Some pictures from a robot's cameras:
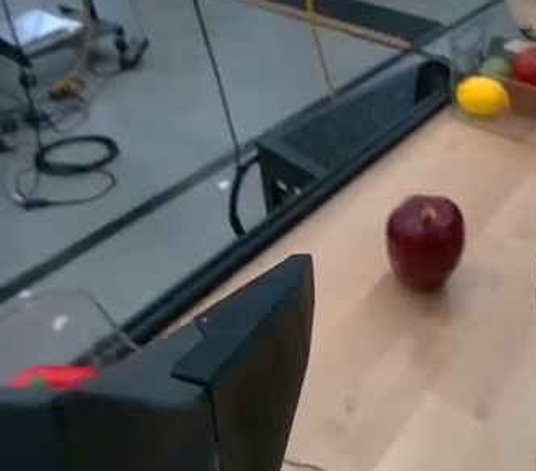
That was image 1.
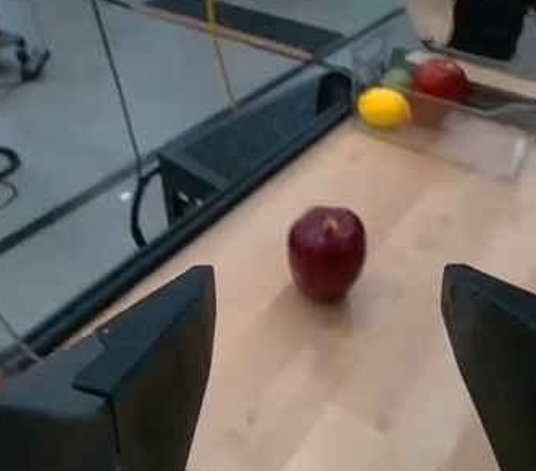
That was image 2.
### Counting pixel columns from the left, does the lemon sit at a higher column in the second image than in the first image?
no

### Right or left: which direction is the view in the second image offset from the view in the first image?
right

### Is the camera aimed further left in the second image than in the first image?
no

